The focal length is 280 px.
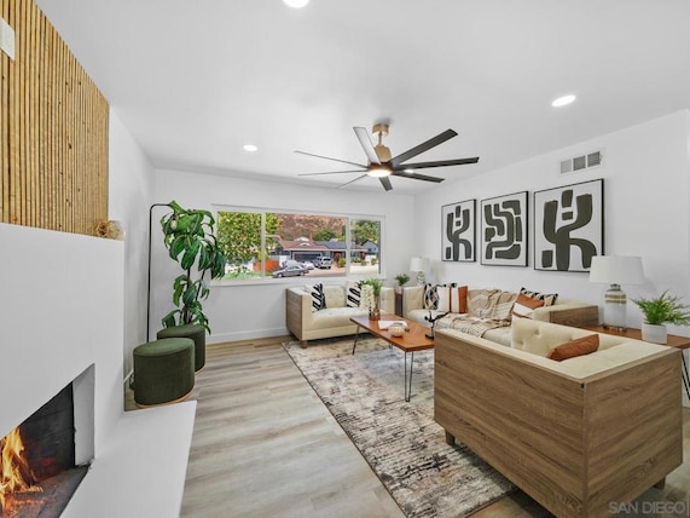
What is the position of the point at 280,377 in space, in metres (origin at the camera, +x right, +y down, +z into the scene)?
(-0.70, 1.28, 3.04)

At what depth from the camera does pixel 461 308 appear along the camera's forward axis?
425 cm

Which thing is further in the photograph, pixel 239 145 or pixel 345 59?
pixel 239 145

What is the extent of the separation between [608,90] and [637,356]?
6.48 ft

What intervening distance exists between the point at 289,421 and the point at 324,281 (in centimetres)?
288

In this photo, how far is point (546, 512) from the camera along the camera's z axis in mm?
1483

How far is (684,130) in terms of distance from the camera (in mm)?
2487

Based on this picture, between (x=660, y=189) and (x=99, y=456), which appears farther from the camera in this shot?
(x=660, y=189)

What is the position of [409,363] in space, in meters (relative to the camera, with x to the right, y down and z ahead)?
(0.76, 1.25, 3.40)

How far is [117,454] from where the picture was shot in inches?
58.7

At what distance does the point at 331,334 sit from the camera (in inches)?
161

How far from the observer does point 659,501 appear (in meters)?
1.54

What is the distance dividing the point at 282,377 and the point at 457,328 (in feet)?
6.92

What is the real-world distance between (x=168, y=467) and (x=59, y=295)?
3.27 ft

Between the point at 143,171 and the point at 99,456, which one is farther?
the point at 143,171

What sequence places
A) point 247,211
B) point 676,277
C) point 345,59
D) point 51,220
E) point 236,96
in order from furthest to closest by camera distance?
point 247,211 → point 676,277 → point 236,96 → point 345,59 → point 51,220

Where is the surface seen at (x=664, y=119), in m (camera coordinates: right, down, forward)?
(2.84, -1.24, 2.61)

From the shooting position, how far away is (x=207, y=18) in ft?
4.78

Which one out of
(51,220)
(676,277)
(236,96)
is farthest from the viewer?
(676,277)

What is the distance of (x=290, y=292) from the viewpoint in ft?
14.3

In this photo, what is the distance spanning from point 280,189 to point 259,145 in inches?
58.7

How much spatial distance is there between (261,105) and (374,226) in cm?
352

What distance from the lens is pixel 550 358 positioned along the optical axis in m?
1.50
